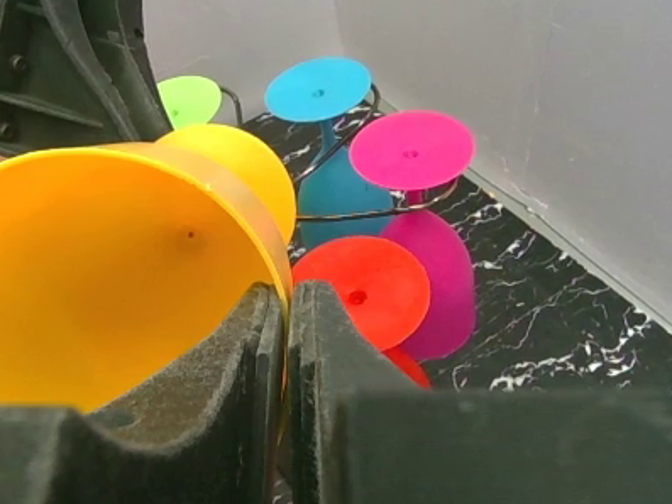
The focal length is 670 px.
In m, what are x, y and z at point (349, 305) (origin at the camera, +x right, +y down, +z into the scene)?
(0.007, 0.027, 0.341)

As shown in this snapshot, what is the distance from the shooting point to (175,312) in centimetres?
18.7

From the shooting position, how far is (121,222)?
0.554ft

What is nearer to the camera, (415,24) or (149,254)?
(149,254)

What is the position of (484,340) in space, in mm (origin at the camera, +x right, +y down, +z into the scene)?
(156, 92, 705)

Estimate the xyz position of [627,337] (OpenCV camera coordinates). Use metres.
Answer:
(0.296, 0.086, 0.685)

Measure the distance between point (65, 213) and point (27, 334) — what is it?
0.031 meters

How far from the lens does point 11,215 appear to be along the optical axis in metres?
0.146

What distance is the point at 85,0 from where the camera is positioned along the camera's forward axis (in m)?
0.288

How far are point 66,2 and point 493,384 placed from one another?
0.539 metres

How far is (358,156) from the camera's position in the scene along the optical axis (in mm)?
407

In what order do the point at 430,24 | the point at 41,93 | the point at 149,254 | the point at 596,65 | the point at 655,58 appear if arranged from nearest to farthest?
the point at 149,254, the point at 41,93, the point at 655,58, the point at 596,65, the point at 430,24

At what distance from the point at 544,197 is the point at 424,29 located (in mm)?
262

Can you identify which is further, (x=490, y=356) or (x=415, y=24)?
(x=415, y=24)

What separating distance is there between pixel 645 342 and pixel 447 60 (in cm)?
40.5

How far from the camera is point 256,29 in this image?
3.136ft

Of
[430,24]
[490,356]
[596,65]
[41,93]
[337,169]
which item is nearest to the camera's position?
[41,93]

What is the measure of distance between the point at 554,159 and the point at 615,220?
3.75 inches

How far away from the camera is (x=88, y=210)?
16.2 cm

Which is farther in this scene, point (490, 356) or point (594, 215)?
point (594, 215)

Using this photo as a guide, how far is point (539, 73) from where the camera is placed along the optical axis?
70.9 centimetres

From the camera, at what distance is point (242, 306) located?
0.403 ft
